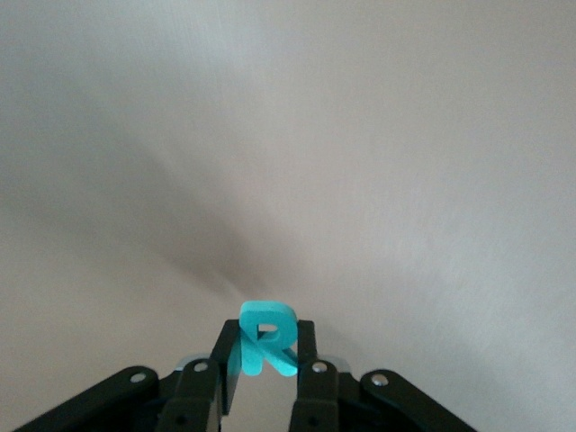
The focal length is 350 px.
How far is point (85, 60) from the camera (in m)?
0.199
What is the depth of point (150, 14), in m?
0.195
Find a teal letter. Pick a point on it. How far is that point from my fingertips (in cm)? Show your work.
Where the fingertips would meet: pixel (268, 351), depth ≈ 16.4 cm
Teal letter: pixel (271, 346), depth ≈ 14.6 cm
Ahead = object depth - fingertip depth = 14.6 - 16.4 = -1.8 cm
Right of the fingertips ≈ 0.2 cm
Down from the fingertips ≈ -0.9 cm
Distance = √(ahead² + right² + down²) = √((-1.8)² + 0.2² + (-0.9)²) = 2.0 cm
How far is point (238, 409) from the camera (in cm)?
23.2
